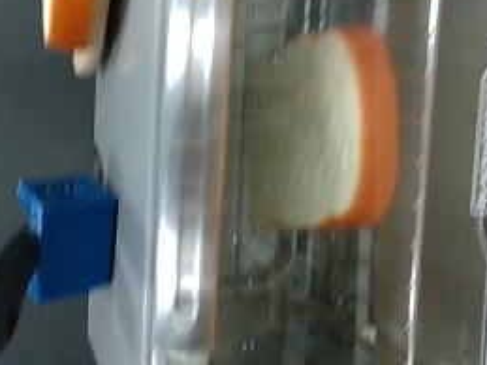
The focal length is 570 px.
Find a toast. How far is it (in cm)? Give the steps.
Position in the image: (324, 130)
Edge pixels: (321, 32), (321, 228)
Size in pixels = 228 - 32 = 196 px
Actual size: about 10.0 cm
Distance from the camera = focal length * actual size / size in pixels = 570 * 10.0 / 196 = 29.1 cm
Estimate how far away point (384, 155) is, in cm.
26.4
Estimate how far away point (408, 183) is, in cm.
26.6
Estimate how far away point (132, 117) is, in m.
0.277
